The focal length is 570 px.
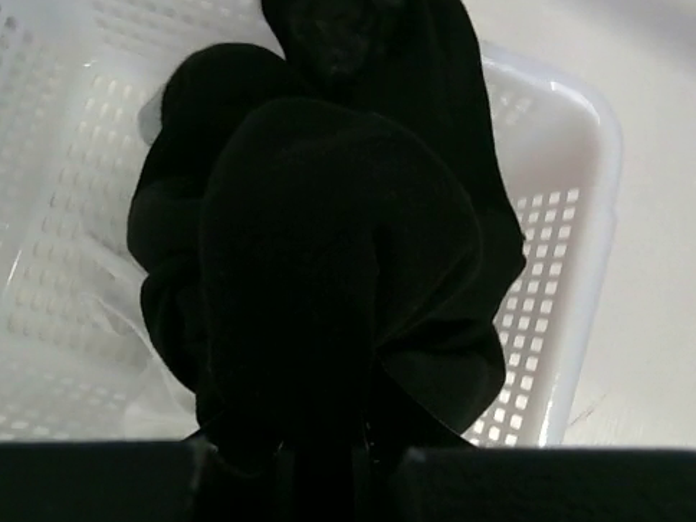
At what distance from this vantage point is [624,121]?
1.365 ft

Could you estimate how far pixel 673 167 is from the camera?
16.47 inches

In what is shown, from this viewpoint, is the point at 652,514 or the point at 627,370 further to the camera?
the point at 627,370

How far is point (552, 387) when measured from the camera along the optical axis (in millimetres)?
276

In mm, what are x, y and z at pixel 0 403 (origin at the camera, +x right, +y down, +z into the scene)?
(-194, 79, 306)

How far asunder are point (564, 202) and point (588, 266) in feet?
0.132

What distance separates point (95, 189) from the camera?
13.70 inches

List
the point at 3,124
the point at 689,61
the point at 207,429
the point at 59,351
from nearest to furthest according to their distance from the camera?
the point at 207,429 → the point at 3,124 → the point at 59,351 → the point at 689,61

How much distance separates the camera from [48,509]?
3.1 centimetres

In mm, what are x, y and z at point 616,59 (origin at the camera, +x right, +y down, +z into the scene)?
(197, -148, 420)

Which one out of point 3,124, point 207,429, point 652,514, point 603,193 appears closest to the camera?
point 652,514

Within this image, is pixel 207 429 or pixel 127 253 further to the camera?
pixel 127 253

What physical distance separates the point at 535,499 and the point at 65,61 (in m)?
0.379

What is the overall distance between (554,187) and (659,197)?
5.99 inches

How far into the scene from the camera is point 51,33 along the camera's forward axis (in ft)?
1.047

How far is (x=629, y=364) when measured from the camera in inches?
15.69

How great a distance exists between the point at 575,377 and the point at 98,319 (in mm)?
274

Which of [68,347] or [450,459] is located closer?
[450,459]

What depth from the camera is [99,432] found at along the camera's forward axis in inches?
13.24

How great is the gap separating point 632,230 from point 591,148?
0.141m

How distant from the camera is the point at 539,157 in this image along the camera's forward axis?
32.3 centimetres

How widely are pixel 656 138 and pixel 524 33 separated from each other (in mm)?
124

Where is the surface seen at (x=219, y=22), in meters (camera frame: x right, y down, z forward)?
(-0.069, -0.127, 0.302)
